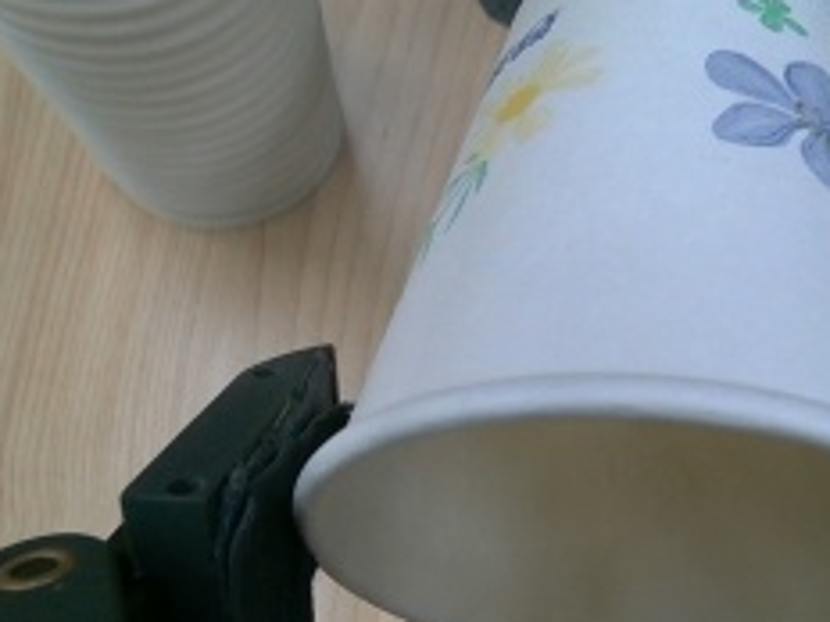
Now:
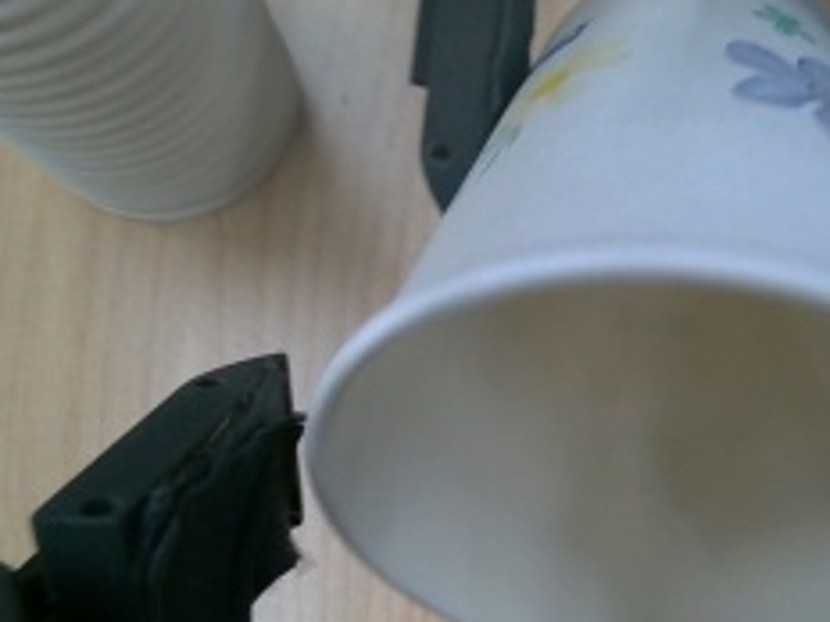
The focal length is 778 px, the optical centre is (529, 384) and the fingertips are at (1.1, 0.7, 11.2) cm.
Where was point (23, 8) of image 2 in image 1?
[147, 0]
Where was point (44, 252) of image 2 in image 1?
[95, 249]
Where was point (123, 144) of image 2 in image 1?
[194, 144]
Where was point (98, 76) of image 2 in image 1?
[191, 74]
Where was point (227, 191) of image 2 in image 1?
[273, 204]
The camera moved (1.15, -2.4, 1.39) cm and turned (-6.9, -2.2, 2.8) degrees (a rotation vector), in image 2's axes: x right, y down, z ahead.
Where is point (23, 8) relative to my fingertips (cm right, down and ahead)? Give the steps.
Match in image 1: (147, 0)
Lens distortion: small
With the camera's turn undone = (147, 0) rotated by (6.9, 2.2, -2.8) degrees = (137, -95)
Parallax in x = 137 − 23 = 114 px
Pixels from centre = 137 − 529 = -392 px
Depth = (focal length × move right − pixels from centre × move ahead) / parallax = (778 × 1.15 − (-392) × 1.39) / 114 = (894.7 − (-544.88)) / 114 = 1439.58 / 114 = 12.6 cm
Right of the camera ≈ -8.3 cm
Down from the camera ≈ -6.2 cm
From the fingertips = (right, down, depth) − fingertips = (-8.3, -6.2, 12.6) − (1.1, 0.7, 11.2) = (-9.4, -6.9, 1.4) cm
If I closed now, would that point be between the fingertips? no
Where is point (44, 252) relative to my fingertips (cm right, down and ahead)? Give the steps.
Match in image 1: (95, 249)
Lens distortion: small
With the camera's turn undone = (95, 249) rotated by (6.9, 2.2, -2.8) degrees = (114, 175)
Parallax in y = 175 − 252 = -77 px
Pixels from centre = 175 − 384 = -209 px
Depth = (focal length × move down − pixels from centre × move ahead) / parallax = (778 × (-2.4) − (-209) × 1.39) / (-77) = (-1867.2 − (-290.51)) / (-77) = -1576.69 / (-77) = 20.5 cm
Right of the camera = (x − centre x) × depth / focal length = (44 − 529) × 20.5 / 778 = -12.8 cm
Down from the camera = (y − centre y) × depth / focal length = (252 − 384) × 20.5 / 778 = -3.5 cm
From the fingertips = (right, down, depth) − fingertips = (-12.8, -3.5, 20.5) − (1.1, 0.7, 11.2) = (-13.9, -4.2, 9.3) cm
If I closed now, would that point be between the fingertips? no
